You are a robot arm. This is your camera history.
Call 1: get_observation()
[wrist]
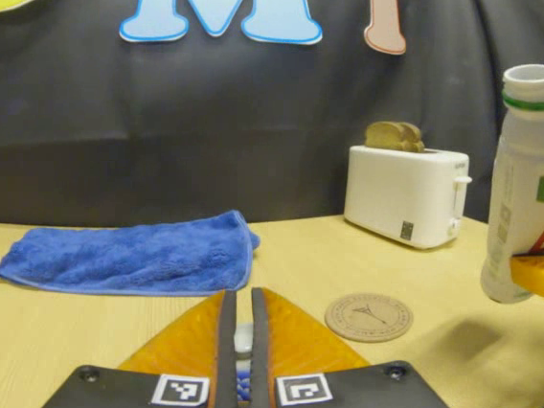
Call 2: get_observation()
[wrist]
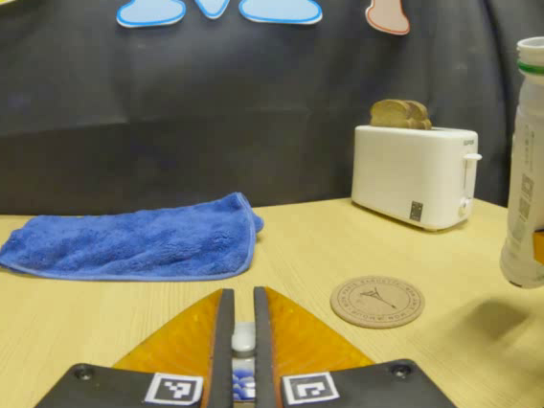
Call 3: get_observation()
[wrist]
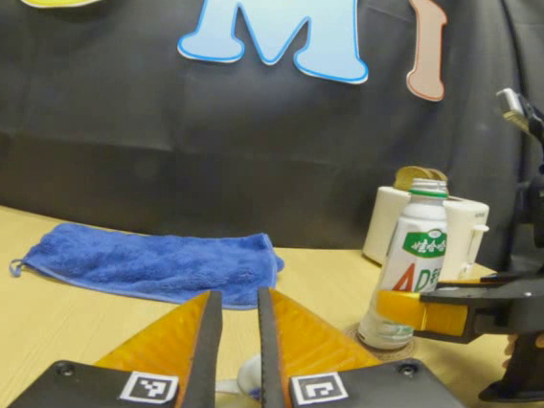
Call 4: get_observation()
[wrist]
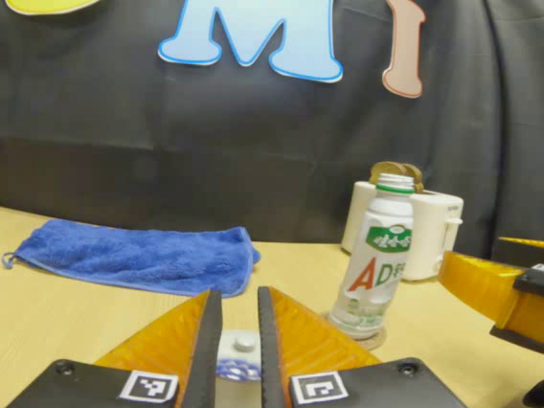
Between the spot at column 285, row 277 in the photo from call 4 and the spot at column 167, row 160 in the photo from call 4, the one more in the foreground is the spot at column 285, row 277 in the photo from call 4.
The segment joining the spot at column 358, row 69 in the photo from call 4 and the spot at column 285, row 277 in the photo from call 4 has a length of 57.6 cm.
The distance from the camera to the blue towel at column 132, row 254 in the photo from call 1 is 39.4 cm.
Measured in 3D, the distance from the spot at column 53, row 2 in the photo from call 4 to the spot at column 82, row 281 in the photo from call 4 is 65.5 cm.
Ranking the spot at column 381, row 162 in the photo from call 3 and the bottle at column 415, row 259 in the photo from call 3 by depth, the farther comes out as the spot at column 381, row 162 in the photo from call 3.
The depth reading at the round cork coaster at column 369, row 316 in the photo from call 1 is 31.5 cm.
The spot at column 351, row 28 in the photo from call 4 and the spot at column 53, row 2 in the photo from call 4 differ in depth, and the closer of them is the spot at column 53, row 2 in the photo from call 4.
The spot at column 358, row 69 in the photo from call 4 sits 68.4 cm from the camera.
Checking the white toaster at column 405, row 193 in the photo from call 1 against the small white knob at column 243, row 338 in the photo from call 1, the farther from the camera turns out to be the white toaster.
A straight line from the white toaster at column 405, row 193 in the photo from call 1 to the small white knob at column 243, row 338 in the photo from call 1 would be 47.3 cm long.
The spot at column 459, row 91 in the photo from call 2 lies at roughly 71.1 cm from the camera.
